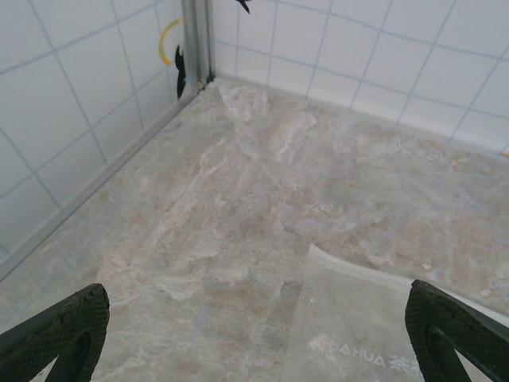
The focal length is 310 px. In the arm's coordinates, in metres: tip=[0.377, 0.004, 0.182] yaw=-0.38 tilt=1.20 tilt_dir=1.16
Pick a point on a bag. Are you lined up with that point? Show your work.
Bag: at (357, 334)
Spot straight below the gripper: below the image
Offset right in the image ≈ 0.096 m
Offset up in the image ≈ 0.043 m
Image right, in the arm's axes = (cos(yaw), sin(yaw)) = (cos(-0.38), sin(-0.38)) = (0.929, -0.371)
Image up, in the arm's axes = (-sin(yaw), cos(yaw)) = (0.371, 0.929)
Move = offset right * image right + offset up * image up = 0.096 * (0.929, -0.371) + 0.043 * (0.371, 0.929) = (0.105, 0.004) m
Goal = tip + move = (0.377, 0.004) + (0.105, 0.004) = (0.482, 0.008) m
Length of the move = sqrt(0.105^2 + 0.004^2) = 0.105 m
Lined up (within 0.02 m)? 0.105 >= 0.02, so no
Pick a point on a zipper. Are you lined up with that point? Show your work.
Zipper: at (361, 275)
Spot straight below the gripper: below the image
Offset right in the image ≈ 0.111 m
Offset up in the image ≈ 0.096 m
Image right, in the arm's axes = (cos(yaw), sin(yaw)) = (cos(-0.38), sin(-0.38)) = (0.929, -0.371)
Image up, in the arm's axes = (-sin(yaw), cos(yaw)) = (0.371, 0.929)
Move = offset right * image right + offset up * image up = 0.111 * (0.929, -0.371) + 0.096 * (0.371, 0.929) = (0.139, 0.048) m
Goal = tip + move = (0.377, 0.004) + (0.139, 0.048) = (0.516, 0.052) m
Length of the move = sqrt(0.139^2 + 0.048^2) = 0.147 m
Lined up (within 0.02 m)? 0.147 >= 0.02, so no
